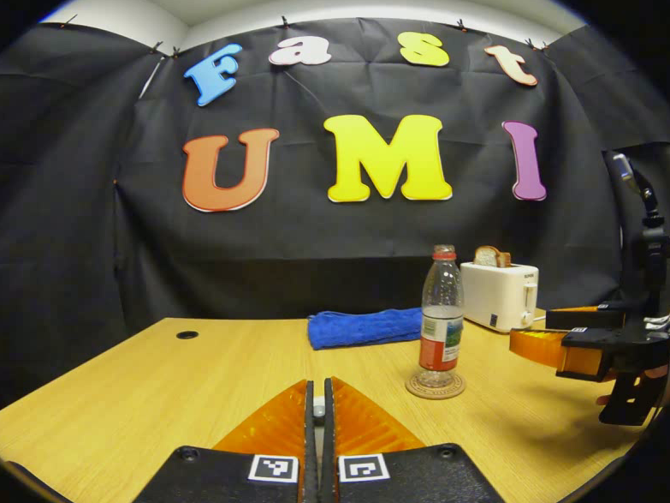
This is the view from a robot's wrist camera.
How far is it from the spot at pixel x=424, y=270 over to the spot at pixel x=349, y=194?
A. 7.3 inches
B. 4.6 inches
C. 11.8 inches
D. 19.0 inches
C.
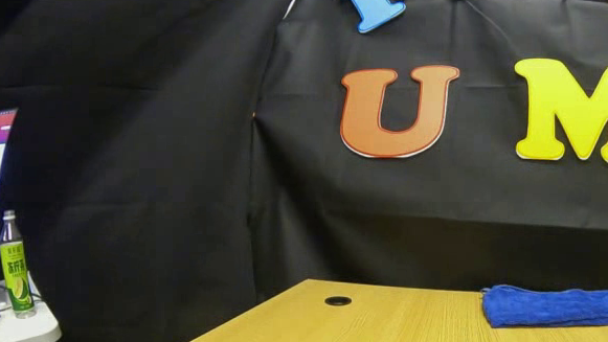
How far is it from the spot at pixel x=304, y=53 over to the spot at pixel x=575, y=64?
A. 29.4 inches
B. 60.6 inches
A.
